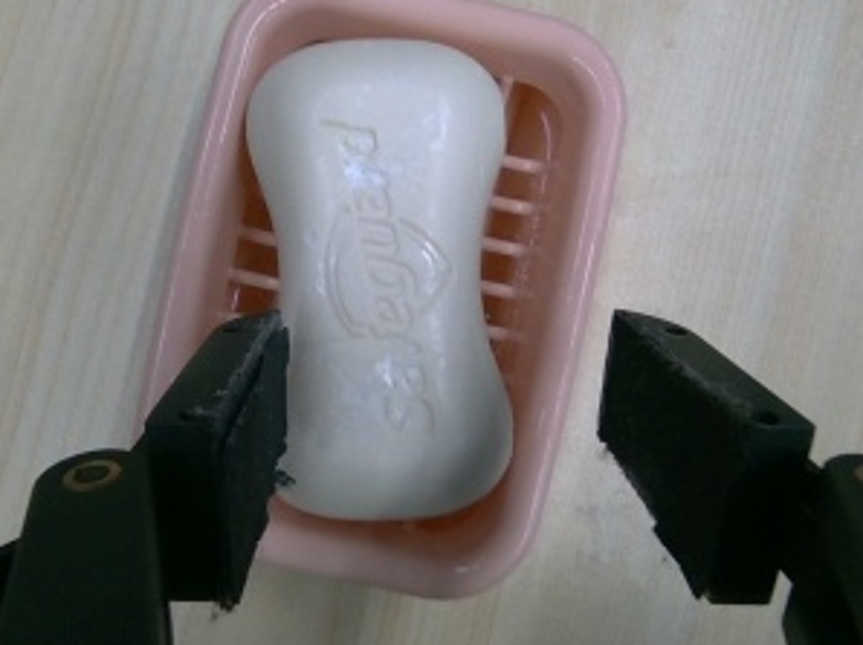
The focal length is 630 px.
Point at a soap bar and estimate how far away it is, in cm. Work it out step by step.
Pixel: (375, 122)
Opposite edges: (372, 40), (386, 518)
Apparent size = √((386 − 372)² + (518 − 40)²) = 478 px
True size ≈ 8.9 cm
Distance from the camera = focal length × true size / apparent size = 630 × 8.9 / 478 = 11.7 cm
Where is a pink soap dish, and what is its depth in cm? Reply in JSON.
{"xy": [438, 556], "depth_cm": 12.7}
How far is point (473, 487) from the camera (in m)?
0.118
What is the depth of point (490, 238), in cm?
14.5
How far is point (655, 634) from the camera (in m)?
0.160
